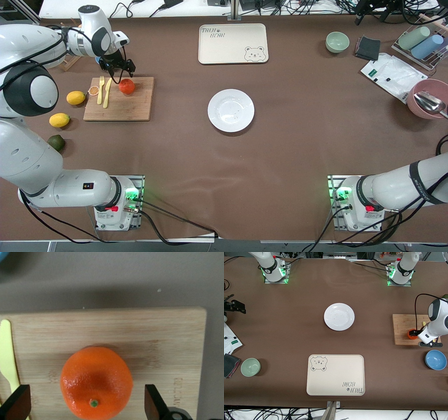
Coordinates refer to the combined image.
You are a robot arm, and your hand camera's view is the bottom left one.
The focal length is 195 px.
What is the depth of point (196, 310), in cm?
21.1
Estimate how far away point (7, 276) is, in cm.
22.7
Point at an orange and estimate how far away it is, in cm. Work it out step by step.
Pixel: (96, 383)
Endpoints: (77, 352), (115, 415)
Apparent size = sqrt((115 - 77)^2 + (415 - 352)^2) = 74 px
Actual size ≈ 7.3 cm
Distance from the camera = focal length * actual size / apparent size = 195 * 7.3 / 74 = 19.2 cm
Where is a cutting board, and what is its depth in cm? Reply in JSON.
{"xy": [159, 338], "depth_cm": 22.2}
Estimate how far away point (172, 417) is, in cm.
10.3
